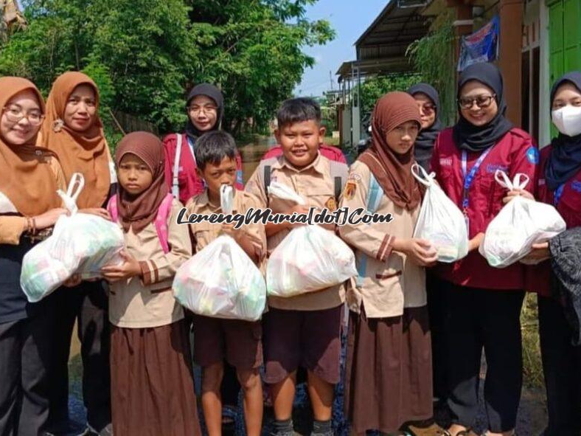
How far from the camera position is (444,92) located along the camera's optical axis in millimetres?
9404

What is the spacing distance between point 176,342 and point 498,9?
614 cm

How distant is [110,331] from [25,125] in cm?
102

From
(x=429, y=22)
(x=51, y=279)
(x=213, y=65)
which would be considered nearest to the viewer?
(x=51, y=279)

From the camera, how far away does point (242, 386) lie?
108 inches

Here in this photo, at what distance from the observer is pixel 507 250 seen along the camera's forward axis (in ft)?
7.72

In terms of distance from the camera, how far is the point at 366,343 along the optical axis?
2.70 meters

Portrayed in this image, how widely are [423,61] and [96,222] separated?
8765mm

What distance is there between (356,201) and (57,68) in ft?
41.2

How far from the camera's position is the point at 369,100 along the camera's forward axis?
25.1 m

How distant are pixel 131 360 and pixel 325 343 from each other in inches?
34.0

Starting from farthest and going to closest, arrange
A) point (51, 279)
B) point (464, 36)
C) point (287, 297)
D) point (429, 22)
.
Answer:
1. point (429, 22)
2. point (464, 36)
3. point (287, 297)
4. point (51, 279)

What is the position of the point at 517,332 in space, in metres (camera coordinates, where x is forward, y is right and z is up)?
(2.70, 1.02, -0.51)

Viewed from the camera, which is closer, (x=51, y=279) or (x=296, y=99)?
(x=51, y=279)

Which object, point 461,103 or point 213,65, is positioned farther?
point 213,65

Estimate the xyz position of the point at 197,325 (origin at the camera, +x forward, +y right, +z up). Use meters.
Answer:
(2.69, -0.42, -0.48)

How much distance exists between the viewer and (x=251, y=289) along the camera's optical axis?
233 centimetres

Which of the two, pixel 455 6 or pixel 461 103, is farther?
pixel 455 6

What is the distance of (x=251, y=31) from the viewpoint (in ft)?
53.3

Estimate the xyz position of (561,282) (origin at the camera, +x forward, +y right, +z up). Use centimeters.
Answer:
(236, 106, -25)

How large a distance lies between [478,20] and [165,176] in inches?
299

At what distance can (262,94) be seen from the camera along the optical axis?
58.7 ft

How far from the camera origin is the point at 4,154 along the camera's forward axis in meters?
2.40
